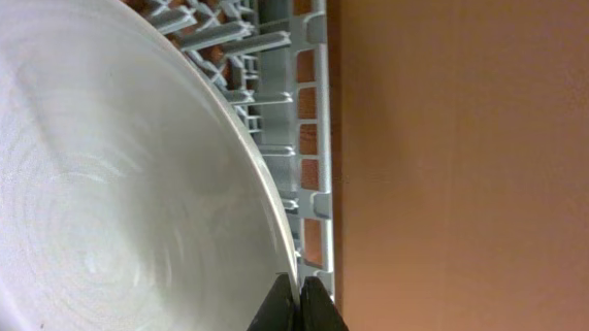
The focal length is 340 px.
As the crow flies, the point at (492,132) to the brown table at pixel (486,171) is 46 mm.
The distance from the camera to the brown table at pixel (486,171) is 388 mm.
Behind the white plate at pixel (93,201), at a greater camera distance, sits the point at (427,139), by 300 mm.
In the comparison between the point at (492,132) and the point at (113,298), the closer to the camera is the point at (113,298).
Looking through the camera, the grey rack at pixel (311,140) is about 381 mm away.
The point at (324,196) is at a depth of 380 mm.
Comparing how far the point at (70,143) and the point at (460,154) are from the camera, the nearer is the point at (70,143).
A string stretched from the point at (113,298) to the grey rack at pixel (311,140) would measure 285 mm.
